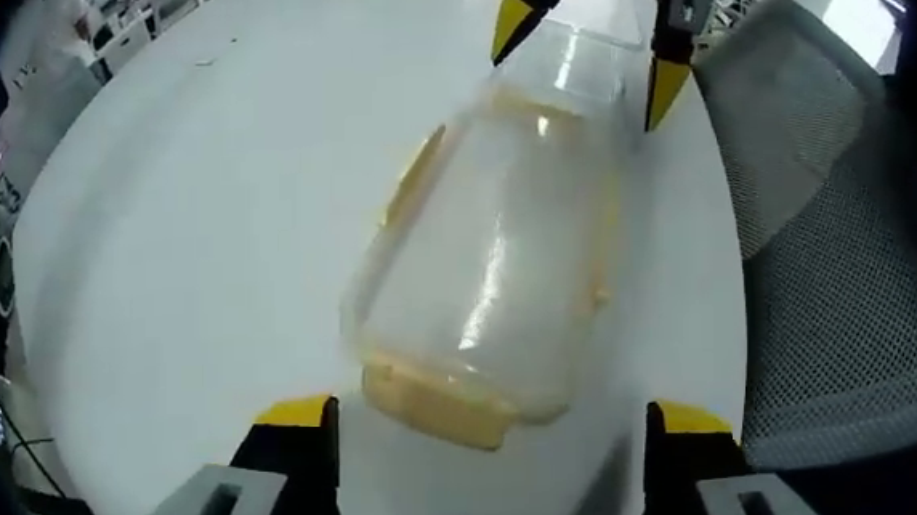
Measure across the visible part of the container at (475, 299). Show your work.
Real size ≈ 12.1 cm
Opposite edges: (397, 194), (608, 270)
Apparent size = √((608 − 397)² + (270 − 194)²) = 224 px
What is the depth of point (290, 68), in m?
0.253
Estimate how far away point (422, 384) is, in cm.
12.2
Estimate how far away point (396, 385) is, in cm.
12.1
